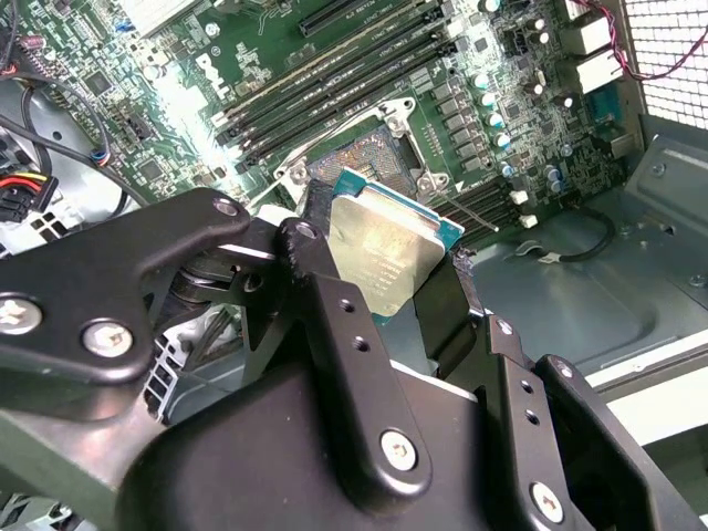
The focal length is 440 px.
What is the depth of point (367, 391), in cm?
7.0
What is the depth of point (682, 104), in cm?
21.6
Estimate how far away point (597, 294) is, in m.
0.240
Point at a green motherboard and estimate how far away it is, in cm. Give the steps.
Pixel: (245, 99)
Edge pixels: (104, 121), (616, 121)
Span in pixels = 616 - 104 = 512 px
Actual span: about 32.6 cm
Depth = focal length * actual span / span in pixels = 440 * 32.6 / 512 = 28.0 cm
